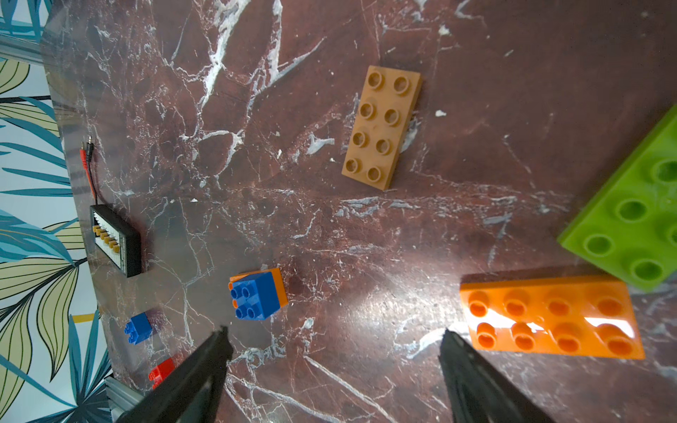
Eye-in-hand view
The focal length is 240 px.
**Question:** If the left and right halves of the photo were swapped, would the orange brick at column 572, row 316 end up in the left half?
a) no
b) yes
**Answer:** b) yes

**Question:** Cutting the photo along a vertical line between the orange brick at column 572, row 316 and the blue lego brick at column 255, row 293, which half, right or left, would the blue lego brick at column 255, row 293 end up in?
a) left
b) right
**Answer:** a) left

